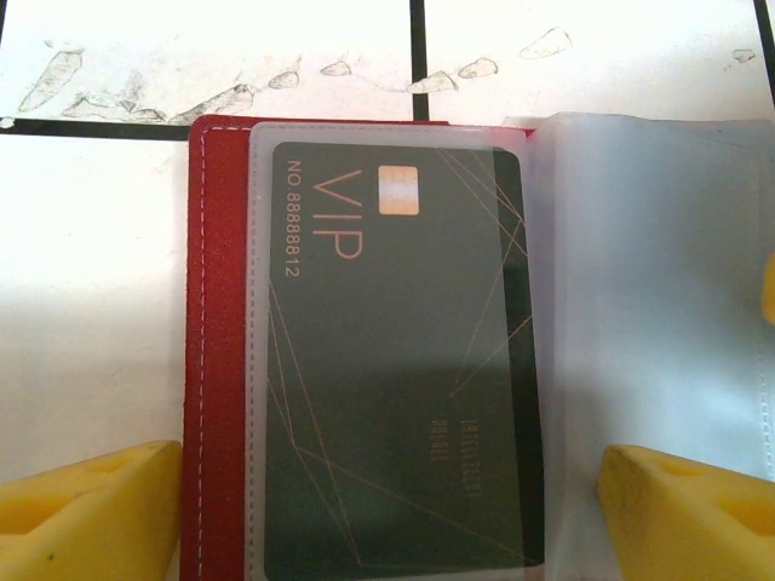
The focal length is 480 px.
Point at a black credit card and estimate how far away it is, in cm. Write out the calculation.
Position in the image: (405, 469)
Edge pixels: (268, 361), (533, 361)
Span in the image = 533 - 268 = 265 px
Physical span ≈ 5.3 cm
Depth = focal length × physical span / span in the image = 480 × 5.3 / 265 = 9.6 cm
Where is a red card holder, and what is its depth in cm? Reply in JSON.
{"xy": [219, 139], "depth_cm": 10.1}
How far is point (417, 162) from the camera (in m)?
0.103
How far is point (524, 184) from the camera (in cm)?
10.6
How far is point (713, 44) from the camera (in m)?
0.131
